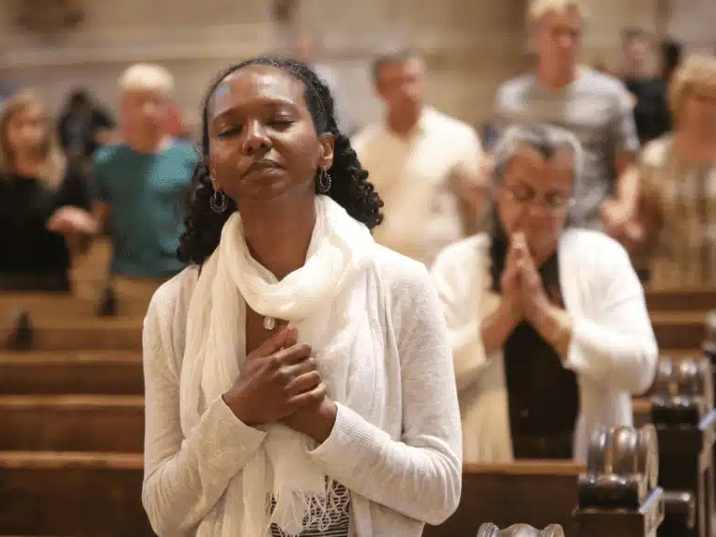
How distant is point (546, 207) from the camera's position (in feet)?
21.7

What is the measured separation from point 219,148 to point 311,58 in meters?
15.1

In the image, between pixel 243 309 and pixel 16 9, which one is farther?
pixel 16 9

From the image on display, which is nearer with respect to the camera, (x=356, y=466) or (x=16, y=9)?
(x=356, y=466)

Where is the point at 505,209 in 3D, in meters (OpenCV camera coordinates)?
(0.35, -0.14, 6.69)

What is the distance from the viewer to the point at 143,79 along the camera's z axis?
11239 mm

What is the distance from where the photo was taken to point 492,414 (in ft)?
21.4

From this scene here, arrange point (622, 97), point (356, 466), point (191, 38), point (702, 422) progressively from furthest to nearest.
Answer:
point (191, 38) → point (622, 97) → point (702, 422) → point (356, 466)

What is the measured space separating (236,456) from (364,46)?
65.2 ft

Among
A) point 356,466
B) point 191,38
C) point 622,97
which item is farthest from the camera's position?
point 191,38

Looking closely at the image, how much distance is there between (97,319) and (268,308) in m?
7.82

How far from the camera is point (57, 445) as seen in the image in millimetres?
8303

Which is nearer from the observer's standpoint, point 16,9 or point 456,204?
point 456,204

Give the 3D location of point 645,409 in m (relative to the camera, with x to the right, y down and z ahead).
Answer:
(0.81, 0.40, 7.95)

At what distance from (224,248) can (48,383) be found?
5748mm

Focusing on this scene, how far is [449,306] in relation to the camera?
21.9ft

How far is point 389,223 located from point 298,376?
6.41 m

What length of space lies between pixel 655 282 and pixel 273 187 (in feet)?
24.1

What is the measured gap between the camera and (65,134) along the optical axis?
2080 centimetres

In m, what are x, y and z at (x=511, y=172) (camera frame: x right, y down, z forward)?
(0.36, -0.23, 6.64)

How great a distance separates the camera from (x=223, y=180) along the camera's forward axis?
3817 millimetres

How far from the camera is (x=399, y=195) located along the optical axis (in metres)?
10.2

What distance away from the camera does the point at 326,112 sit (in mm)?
4026
